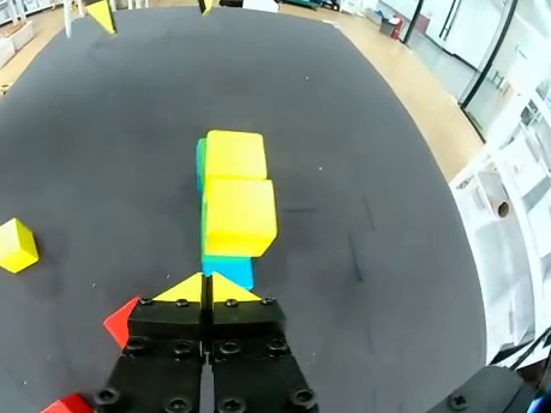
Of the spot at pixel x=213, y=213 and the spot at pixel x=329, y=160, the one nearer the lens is the spot at pixel x=213, y=213.
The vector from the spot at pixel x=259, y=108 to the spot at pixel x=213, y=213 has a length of 20.8cm.
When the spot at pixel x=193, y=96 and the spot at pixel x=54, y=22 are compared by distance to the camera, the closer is the spot at pixel x=193, y=96.
